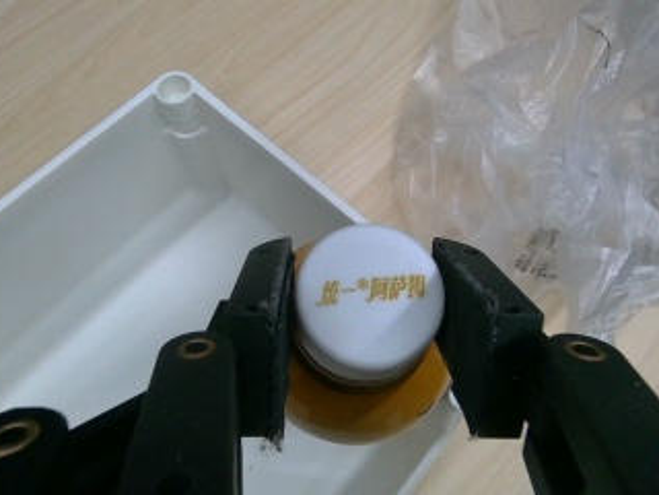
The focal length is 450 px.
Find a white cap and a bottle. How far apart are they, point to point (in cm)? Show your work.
White cap: pixel (369, 289), depth ~ 8.5 cm
Bottle: pixel (369, 378), depth ~ 8.5 cm
Difference in the image plane ~ 1.7 cm
Depth difference = 8.5 - 8.5 = 0.0 cm
Straight-line distance = sqrt(difference in the image plane**2 + depth difference**2) = sqrt(1.7**2 + 0.0**2) = 1.7 cm
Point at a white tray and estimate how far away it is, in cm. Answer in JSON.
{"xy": [36, 310], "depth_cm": 24.1}
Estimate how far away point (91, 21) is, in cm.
32.8
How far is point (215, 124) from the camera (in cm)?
22.1
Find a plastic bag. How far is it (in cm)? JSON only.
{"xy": [575, 155], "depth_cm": 21.2}
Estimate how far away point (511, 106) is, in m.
0.23
